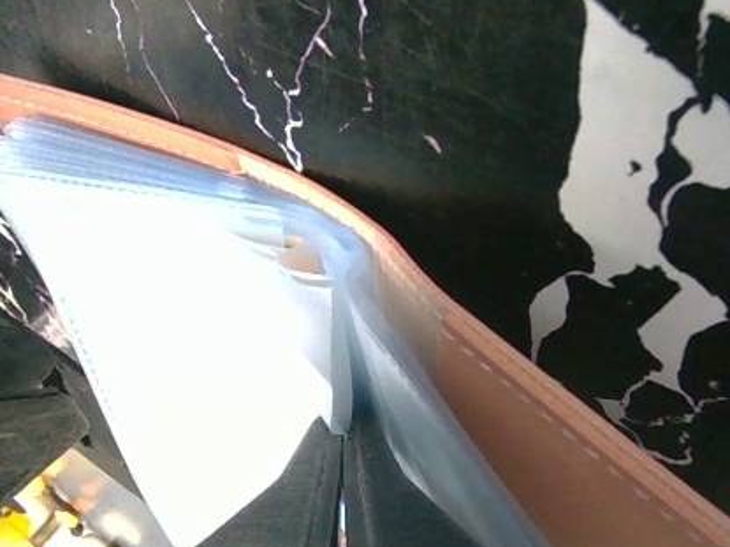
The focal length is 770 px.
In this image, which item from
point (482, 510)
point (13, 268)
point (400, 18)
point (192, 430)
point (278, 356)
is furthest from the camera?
point (13, 268)

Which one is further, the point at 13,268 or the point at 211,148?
the point at 13,268

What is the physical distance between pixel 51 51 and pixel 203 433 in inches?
3.04

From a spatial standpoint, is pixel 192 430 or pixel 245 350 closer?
pixel 245 350

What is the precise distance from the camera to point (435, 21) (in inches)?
3.02

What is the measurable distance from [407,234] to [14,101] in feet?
0.285

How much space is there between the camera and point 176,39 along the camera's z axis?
0.344ft

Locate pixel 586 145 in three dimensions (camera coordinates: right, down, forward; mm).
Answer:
(22, -12, 76)

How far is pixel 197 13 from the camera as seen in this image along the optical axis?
0.322ft

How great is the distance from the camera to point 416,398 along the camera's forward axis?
10.4 cm

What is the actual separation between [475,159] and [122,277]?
3.00 inches

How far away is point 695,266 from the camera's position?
0.077m

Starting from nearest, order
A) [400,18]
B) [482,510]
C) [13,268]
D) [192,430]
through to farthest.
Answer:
[400,18], [482,510], [192,430], [13,268]

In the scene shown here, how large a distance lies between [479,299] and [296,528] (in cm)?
3.9

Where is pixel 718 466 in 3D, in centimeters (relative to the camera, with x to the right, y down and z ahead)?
(4.5, 2.5, 9.5)

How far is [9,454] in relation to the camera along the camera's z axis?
0.440 ft

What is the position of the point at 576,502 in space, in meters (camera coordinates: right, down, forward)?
(0.028, 0.030, 0.099)

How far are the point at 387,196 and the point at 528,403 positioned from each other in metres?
0.032

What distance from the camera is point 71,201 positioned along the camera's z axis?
128 millimetres

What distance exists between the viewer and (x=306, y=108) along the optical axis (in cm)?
9.8

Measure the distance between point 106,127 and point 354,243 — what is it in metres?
0.052

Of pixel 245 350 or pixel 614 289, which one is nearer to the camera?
pixel 614 289

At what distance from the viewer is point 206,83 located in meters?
0.107
